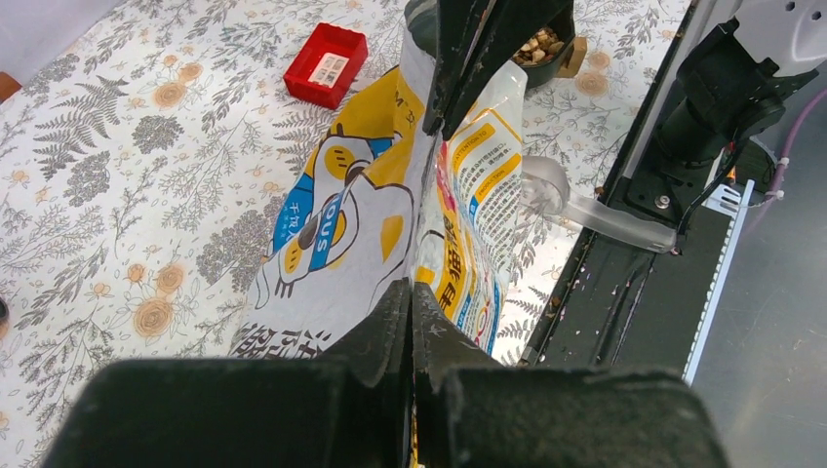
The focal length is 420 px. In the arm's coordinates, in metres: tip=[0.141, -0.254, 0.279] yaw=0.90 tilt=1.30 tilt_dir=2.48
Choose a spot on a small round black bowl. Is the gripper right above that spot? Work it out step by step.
Small round black bowl: pixel (541, 72)
Where the gripper would land: (420, 375)
Error right in the image ≈ 0.140 m
Error up in the image ≈ 0.328 m
Image right, in the arm's axes = (cos(yaw), sin(yaw)) = (cos(0.90), sin(0.90)) = (0.622, 0.783)
Image up, in the arm's axes = (-sin(yaw), cos(yaw)) = (-0.783, 0.622)
Move = error right × image right + error up × image up = 0.140 × (0.622, 0.783) + 0.328 × (-0.783, 0.622) = (-0.170, 0.314) m
New position = tip + move = (0.141, -0.254) + (-0.170, 0.314) = (-0.029, 0.060) m
Length of the move = √((-0.170)² + 0.314²) = 0.357 m
Lined up (within 0.02 m)? 0.357 ≥ 0.02, so no
